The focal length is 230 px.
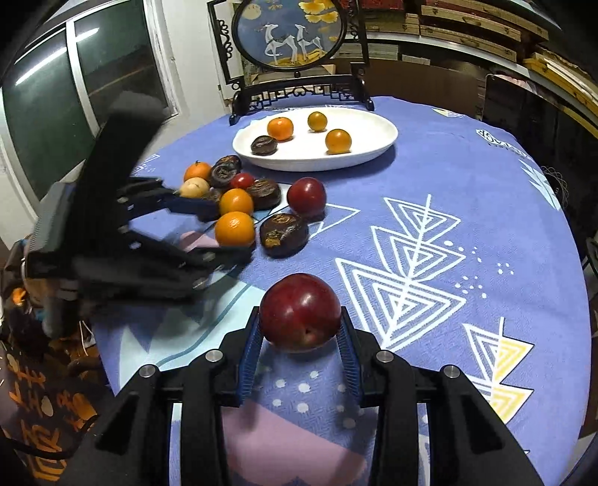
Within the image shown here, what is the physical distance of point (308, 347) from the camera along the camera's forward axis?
0.327 feet

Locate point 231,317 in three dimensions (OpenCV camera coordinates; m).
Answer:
(-0.050, 0.046, 0.157)

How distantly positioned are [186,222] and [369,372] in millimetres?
251

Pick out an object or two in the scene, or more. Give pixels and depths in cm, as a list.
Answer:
- plum (299,312): 9.7 cm

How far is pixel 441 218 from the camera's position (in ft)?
0.66

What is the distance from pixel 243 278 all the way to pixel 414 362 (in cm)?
14.1

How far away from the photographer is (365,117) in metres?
0.36

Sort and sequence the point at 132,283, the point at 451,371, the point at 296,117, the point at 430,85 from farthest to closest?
the point at 430,85 > the point at 296,117 > the point at 132,283 > the point at 451,371

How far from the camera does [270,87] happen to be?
1.705ft

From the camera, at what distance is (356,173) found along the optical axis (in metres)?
0.27

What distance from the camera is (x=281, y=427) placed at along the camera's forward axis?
0.10 metres

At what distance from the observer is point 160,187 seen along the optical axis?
18.2cm

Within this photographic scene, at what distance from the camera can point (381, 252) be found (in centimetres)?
18.2

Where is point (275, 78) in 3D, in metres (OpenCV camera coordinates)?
(-0.173, -1.200, 1.228)

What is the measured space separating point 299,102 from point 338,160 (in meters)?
0.47

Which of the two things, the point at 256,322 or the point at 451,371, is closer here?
the point at 451,371

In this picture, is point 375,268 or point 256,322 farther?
point 375,268

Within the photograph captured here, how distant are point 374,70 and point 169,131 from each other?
4.165 ft
